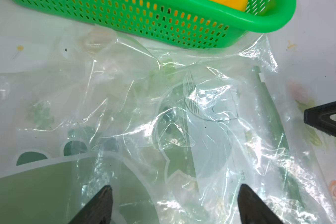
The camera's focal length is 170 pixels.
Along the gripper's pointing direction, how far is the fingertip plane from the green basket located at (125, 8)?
approximately 14 cm
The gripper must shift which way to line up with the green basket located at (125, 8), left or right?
left
